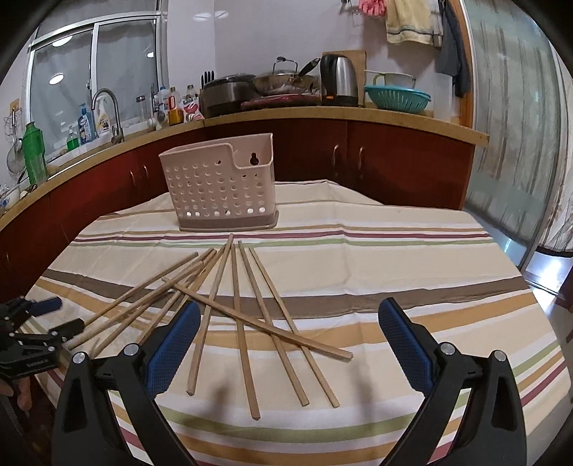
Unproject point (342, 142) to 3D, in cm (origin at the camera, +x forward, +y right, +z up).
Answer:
(59.9, 16.5, 30.1)

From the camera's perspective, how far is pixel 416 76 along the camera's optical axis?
69.3 cm

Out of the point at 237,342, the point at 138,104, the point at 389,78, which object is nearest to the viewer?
the point at 237,342

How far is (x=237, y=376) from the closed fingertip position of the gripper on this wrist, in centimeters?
9.7

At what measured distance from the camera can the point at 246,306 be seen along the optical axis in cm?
22.8

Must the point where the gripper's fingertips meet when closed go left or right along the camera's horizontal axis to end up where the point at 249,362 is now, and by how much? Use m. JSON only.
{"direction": "left", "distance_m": 0.036}

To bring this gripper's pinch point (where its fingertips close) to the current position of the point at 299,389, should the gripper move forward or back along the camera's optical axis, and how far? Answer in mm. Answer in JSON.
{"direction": "forward", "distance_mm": 19}

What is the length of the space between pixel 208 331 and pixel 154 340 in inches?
5.43

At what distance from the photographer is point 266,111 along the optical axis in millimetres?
681

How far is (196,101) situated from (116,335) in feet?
4.377

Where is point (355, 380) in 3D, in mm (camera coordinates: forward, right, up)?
(151, 57, -115)

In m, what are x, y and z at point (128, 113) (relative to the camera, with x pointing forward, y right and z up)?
(1.030, -1.115, 0.902)

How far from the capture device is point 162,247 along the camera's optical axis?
1.077 ft

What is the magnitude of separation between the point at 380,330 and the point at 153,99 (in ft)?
5.185

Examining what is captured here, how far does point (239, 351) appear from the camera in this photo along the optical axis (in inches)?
7.22

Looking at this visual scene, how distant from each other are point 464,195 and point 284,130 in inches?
24.27

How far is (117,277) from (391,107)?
100.6 centimetres

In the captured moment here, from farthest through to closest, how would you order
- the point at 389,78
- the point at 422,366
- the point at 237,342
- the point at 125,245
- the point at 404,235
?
the point at 389,78 → the point at 125,245 → the point at 404,235 → the point at 237,342 → the point at 422,366

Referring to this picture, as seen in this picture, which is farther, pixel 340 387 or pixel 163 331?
pixel 340 387

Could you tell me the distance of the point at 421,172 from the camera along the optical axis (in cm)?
50.9

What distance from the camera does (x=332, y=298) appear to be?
22.8cm

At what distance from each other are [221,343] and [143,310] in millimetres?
120

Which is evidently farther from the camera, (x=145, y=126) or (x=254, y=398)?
(x=145, y=126)

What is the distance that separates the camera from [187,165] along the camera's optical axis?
0.298m

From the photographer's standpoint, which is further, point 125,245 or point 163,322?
point 125,245

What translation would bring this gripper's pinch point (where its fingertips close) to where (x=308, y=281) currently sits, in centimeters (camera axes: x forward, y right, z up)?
(12.2, 2.3, -1.0)

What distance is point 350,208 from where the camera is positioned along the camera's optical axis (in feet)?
1.277
